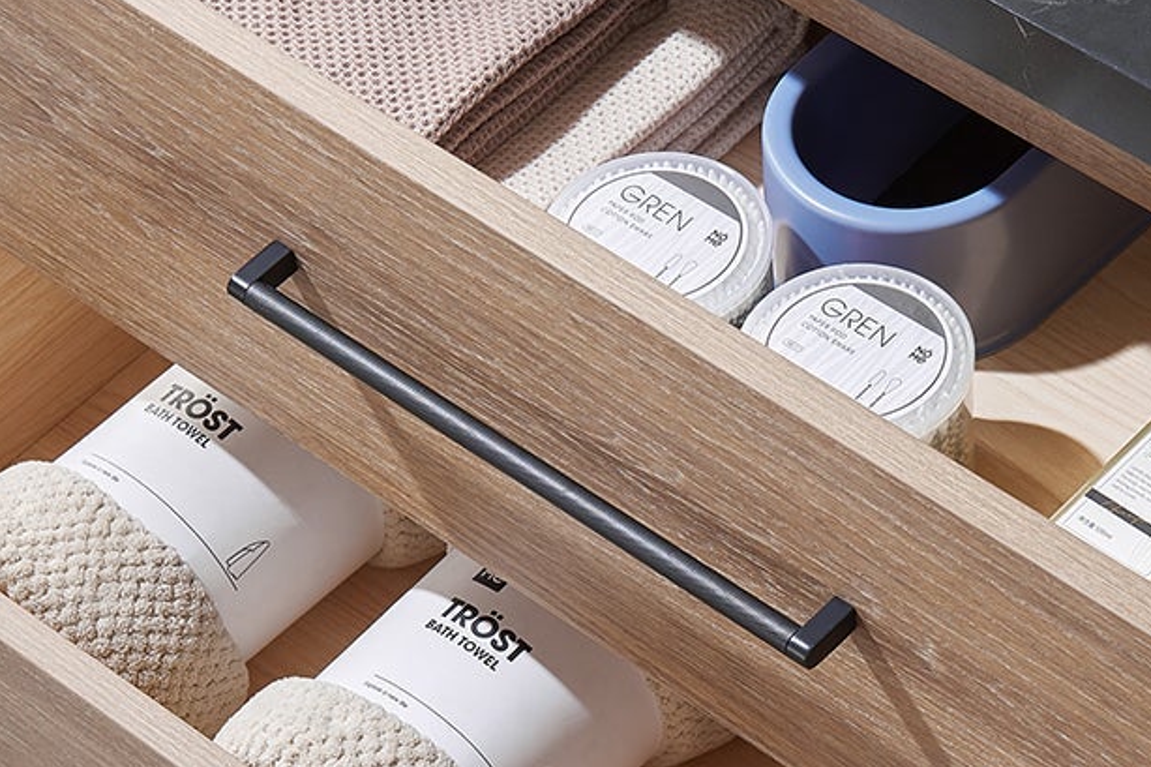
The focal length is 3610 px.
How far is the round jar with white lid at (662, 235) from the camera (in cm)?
132.0
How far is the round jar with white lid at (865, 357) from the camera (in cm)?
125.6
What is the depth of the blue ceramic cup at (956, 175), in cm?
135.0
